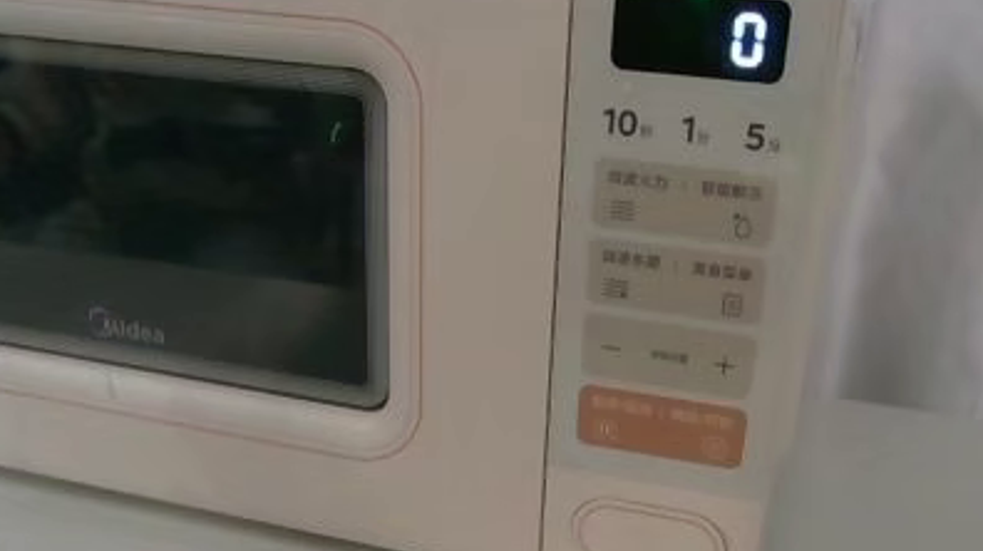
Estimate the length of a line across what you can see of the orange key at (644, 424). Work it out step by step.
Actual size ≈ 5.8 cm
Edges: (579, 414), (743, 439)
Apparent size = √((743 - 579)² + (439 - 414)²) = 166 px
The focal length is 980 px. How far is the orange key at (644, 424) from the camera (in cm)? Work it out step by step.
Distance from the camera = focal length × actual size / apparent size = 980 × 5.8 / 166 = 34.2 cm
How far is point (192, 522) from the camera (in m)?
0.420
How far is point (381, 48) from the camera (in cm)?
31.6
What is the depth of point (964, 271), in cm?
63.7
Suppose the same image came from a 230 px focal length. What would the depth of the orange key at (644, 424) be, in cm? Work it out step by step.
Distance from the camera = focal length × actual size / apparent size = 230 × 5.8 / 166 = 8.0 cm
